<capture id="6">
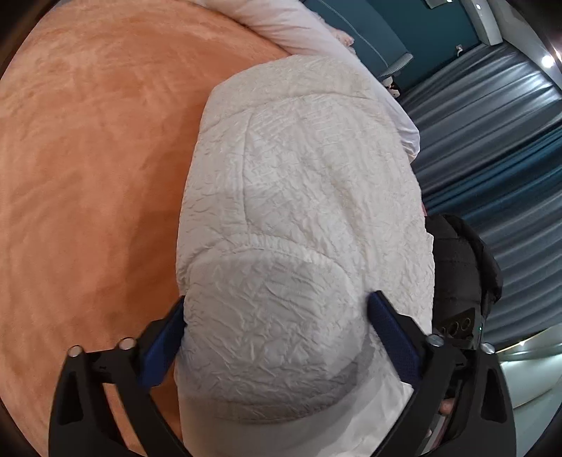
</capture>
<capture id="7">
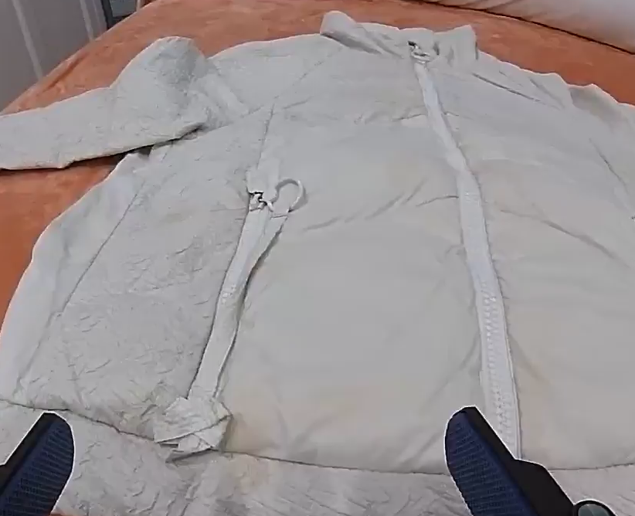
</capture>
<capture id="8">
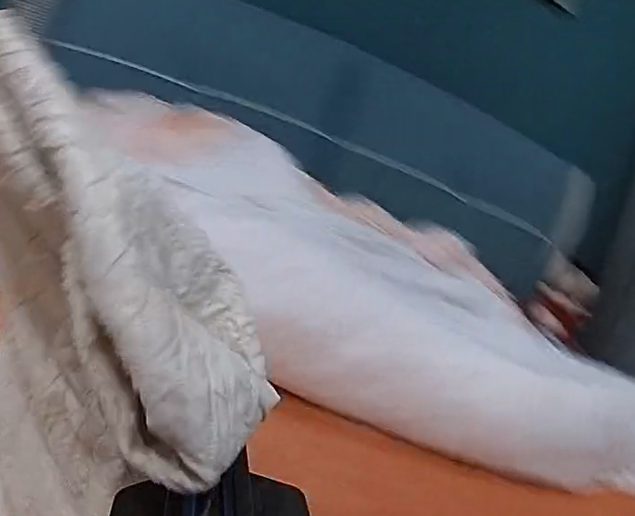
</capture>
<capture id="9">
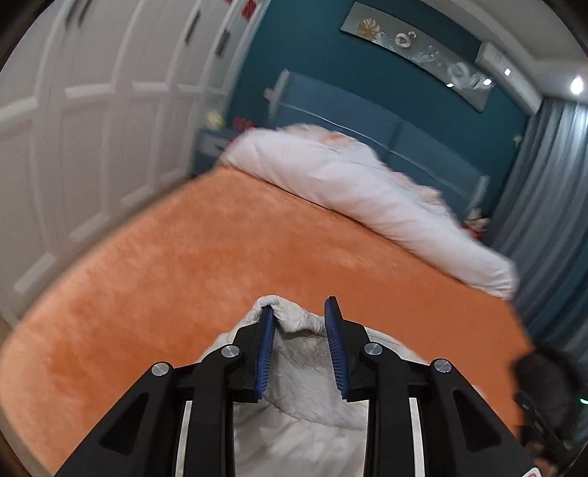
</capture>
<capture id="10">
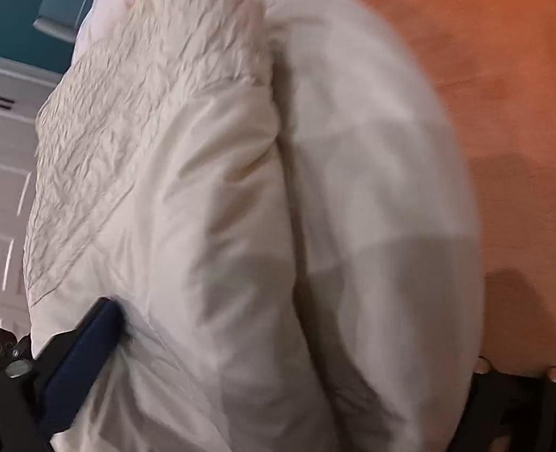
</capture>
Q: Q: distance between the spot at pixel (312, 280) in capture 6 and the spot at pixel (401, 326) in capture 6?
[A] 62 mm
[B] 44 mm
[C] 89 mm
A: B
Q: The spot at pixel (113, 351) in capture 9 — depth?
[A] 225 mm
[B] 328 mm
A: A
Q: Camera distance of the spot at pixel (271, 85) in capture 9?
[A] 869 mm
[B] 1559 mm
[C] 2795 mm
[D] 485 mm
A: B
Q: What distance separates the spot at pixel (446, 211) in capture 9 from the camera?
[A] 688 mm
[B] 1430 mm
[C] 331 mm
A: B
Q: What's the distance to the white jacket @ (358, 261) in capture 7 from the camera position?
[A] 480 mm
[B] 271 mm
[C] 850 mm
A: B
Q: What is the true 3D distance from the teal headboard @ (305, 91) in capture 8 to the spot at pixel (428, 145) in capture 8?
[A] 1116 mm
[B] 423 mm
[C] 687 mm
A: B
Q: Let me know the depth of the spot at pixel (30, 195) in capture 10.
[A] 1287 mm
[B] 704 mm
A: A
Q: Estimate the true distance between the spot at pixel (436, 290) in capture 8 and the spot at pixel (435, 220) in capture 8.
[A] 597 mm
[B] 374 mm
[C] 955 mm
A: A
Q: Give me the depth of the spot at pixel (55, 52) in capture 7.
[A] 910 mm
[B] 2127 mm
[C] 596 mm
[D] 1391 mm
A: D
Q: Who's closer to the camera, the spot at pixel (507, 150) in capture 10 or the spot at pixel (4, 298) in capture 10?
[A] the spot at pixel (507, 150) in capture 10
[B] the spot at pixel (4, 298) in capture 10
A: A
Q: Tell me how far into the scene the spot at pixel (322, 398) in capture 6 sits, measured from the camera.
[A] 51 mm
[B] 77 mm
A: B
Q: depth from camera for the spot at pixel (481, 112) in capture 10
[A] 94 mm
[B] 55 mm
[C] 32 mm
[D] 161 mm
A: A
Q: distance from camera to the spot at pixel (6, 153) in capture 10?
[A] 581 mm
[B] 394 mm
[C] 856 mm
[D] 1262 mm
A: D
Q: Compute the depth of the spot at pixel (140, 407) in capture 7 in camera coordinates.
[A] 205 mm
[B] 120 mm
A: A
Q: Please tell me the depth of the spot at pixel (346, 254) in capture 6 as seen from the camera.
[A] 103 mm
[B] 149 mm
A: A
